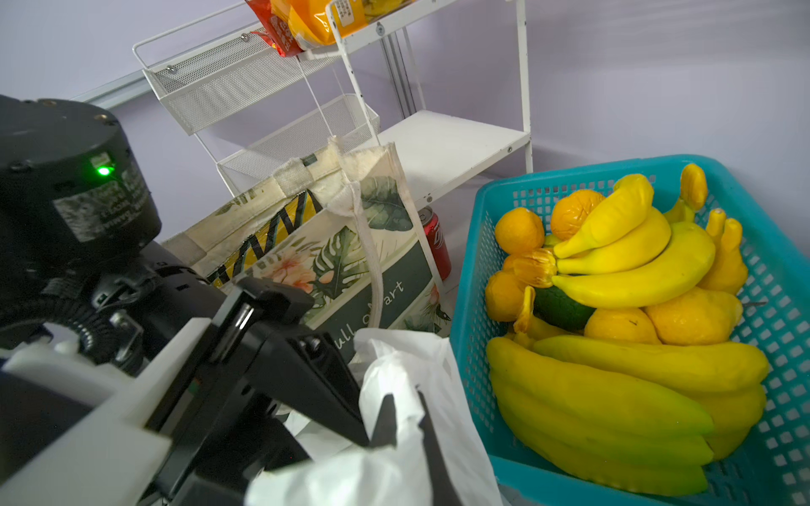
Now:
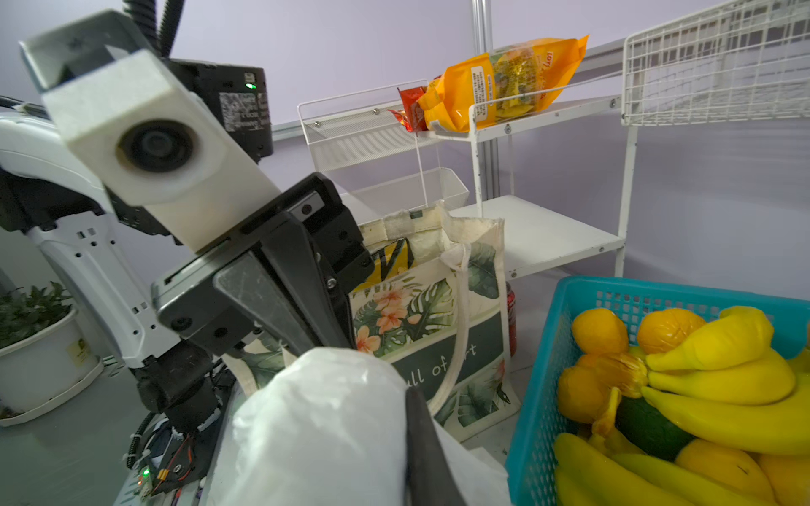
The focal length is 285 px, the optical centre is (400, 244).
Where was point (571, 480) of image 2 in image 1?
[502, 378]
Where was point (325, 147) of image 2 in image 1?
[189, 97]
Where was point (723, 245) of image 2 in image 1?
[615, 117]
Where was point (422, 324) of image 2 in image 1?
[337, 280]
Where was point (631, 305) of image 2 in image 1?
[544, 197]
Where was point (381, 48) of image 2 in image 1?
out of view
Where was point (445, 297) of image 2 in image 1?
[354, 245]
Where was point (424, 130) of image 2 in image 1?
[301, 52]
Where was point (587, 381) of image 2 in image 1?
[508, 283]
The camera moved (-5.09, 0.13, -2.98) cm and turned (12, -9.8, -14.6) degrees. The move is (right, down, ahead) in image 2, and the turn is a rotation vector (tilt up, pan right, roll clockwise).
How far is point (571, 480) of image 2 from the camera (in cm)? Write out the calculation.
Same point in image 1: (502, 378)
Lens distortion: small, but non-square pixels can throw off triangulation
Estimated depth ≈ 24.3 cm
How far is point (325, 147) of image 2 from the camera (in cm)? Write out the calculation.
Same point in image 1: (189, 97)
Lens distortion: small, but non-square pixels can throw off triangulation
Estimated depth ≈ 56.0 cm
